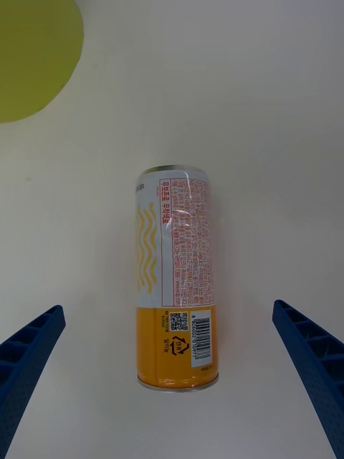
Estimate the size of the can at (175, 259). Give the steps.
Real span ≈ 13.2 cm
Endpoints: (175, 166), (177, 390)
Span in the image = √((177 − 175)² + (390 − 166)²) = 224 px
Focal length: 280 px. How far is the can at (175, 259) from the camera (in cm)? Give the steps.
Depth = focal length × real span / span in the image = 280 × 13.2 / 224 = 16.5 cm
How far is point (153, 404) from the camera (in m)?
0.20
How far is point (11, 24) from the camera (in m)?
0.20
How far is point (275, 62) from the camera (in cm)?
21.4
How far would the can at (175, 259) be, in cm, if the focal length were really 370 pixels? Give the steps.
Depth = focal length × real span / span in the image = 370 × 13.2 / 224 = 21.8 cm
